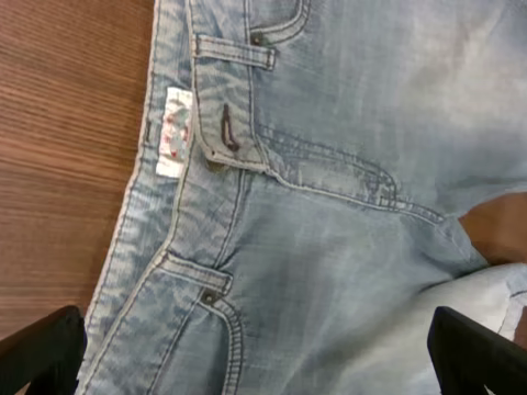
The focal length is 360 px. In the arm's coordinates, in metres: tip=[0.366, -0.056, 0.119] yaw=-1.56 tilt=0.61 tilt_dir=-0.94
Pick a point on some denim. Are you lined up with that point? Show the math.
Denim: pixel (380, 105)
Where the gripper would land if lowered straight down: (145, 231)
Offset right in the image ~ 0.192 m
Offset up in the image ~ 0.088 m
Image right, in the arm's axes = (cos(yaw), sin(yaw)) = (cos(-1.56), sin(-1.56)) = (0.011, -1.000)
Image up, in the arm's axes = (-sin(yaw), cos(yaw)) = (1.000, 0.011)
Move = offset right * image right + offset up * image up = 0.192 * (0.011, -1.000) + 0.088 * (1.000, 0.011) = (0.090, -0.191) m
New position = tip + move = (0.366, -0.056) + (0.090, -0.191) = (0.456, -0.247) m
Length of the move = sqrt(0.090**2 + (-0.191)**2) = 0.211 m
Lined up (within 0.02 m)? 0.211 >= 0.02, so no
